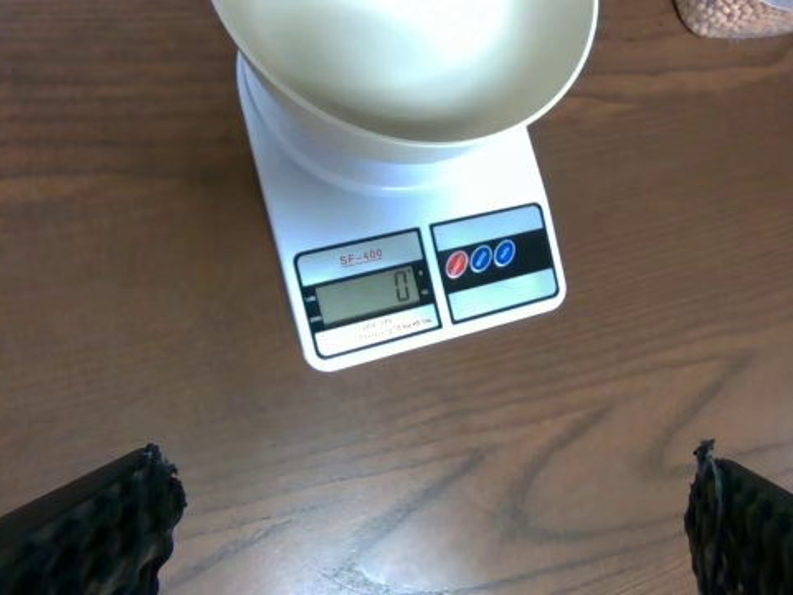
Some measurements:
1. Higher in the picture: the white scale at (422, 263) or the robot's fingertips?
The white scale at (422, 263)
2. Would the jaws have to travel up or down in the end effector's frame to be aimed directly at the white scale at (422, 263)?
Down
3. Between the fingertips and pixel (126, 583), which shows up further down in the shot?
Pixel (126, 583)
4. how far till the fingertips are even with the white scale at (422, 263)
About 196 mm
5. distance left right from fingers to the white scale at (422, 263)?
Left: 9 mm
